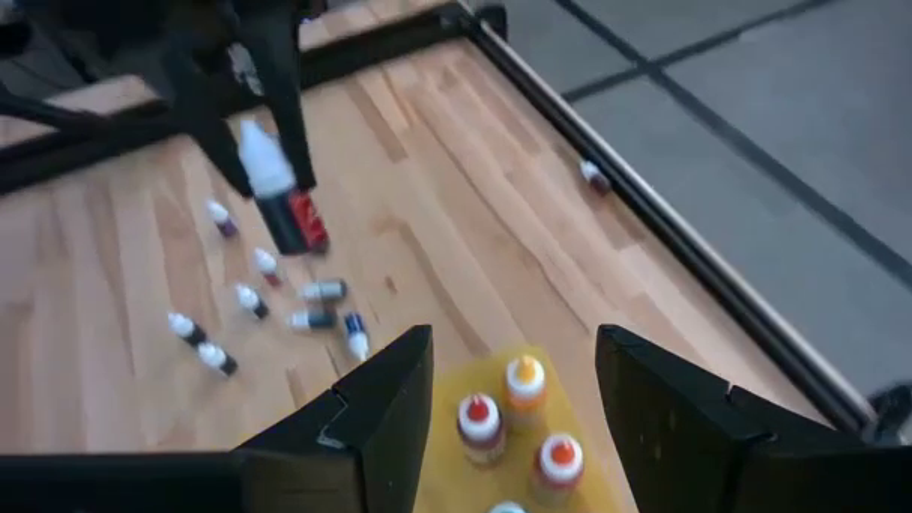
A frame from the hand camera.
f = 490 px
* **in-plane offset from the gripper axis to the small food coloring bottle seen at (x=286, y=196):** left: 7.7 cm and up: 1.9 cm
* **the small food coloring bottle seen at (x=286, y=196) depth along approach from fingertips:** 6.9 cm
